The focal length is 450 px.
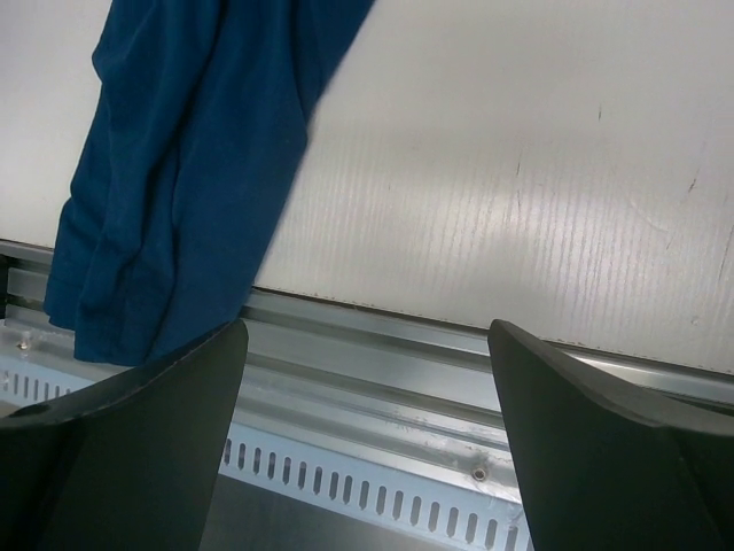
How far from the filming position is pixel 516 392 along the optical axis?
0.122 m

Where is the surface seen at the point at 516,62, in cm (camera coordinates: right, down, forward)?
(8.0, -11.8, 24.0)

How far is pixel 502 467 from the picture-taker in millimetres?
248

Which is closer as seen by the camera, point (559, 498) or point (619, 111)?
point (559, 498)

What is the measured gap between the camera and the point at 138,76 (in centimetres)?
28.0

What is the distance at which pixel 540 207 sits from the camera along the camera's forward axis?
23.8 centimetres

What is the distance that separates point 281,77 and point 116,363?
0.203m

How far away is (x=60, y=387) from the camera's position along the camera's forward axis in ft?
1.126

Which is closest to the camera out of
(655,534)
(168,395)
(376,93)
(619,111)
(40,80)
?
(655,534)

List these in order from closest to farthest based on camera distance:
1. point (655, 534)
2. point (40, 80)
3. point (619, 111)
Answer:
1. point (655, 534)
2. point (619, 111)
3. point (40, 80)

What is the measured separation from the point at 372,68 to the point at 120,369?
0.270 m

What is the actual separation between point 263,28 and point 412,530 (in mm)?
317

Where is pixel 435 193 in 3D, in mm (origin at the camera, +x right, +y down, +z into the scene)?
(38, -50, 255)

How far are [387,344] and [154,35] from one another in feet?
0.804

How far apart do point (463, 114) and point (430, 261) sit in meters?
0.084

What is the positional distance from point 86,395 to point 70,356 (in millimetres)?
310

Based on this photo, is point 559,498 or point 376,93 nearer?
point 559,498

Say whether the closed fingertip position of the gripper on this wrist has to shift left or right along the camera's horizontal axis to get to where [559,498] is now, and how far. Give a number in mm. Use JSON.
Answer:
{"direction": "right", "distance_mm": 42}

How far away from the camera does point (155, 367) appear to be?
10.0cm

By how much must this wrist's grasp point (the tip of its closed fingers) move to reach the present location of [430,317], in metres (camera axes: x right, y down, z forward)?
(0.037, 0.003, 0.109)

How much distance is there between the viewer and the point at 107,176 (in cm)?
30.3

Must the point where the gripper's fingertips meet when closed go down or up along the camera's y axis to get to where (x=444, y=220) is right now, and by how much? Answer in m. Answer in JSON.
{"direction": "up", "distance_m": 0.052}

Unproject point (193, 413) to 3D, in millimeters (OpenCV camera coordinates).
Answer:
(-42, 32, 106)

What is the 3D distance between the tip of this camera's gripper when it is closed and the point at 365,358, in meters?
0.125

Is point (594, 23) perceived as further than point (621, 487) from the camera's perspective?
Yes

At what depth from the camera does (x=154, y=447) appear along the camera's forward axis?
8.8 centimetres

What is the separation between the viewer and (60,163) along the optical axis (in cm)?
33.7
